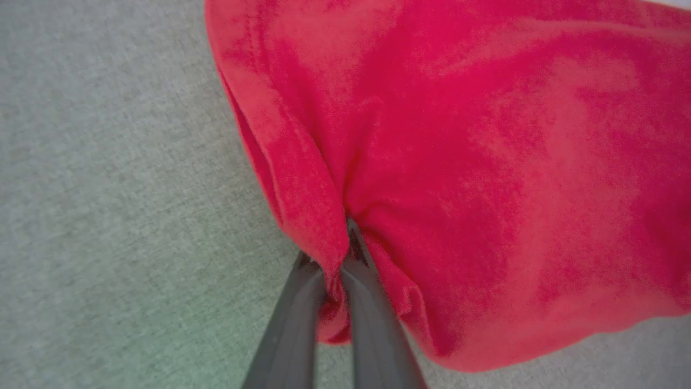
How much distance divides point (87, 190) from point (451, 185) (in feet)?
0.417

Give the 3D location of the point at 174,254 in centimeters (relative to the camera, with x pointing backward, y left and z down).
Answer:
(-8.7, 5.7, 1.6)

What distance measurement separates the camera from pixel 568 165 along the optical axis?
121 mm

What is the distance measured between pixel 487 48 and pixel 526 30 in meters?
0.023

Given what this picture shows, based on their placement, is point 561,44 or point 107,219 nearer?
point 107,219

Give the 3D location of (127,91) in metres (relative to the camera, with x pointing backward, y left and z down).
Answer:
(-0.087, 0.075, -0.040)

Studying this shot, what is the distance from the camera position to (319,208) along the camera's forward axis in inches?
3.40

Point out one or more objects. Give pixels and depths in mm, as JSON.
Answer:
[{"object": "garment", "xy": [486, 162], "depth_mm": 108}]

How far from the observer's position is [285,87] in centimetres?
9.5

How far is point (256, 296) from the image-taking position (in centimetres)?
9.3

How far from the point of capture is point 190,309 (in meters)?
0.088

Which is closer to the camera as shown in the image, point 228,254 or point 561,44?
point 228,254

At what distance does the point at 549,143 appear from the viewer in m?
0.119

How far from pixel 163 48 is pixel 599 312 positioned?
0.214 metres

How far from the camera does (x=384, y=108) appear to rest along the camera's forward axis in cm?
10.3

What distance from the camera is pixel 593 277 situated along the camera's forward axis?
0.117 m

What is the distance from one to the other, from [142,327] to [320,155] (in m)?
0.082

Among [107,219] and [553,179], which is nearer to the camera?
[107,219]
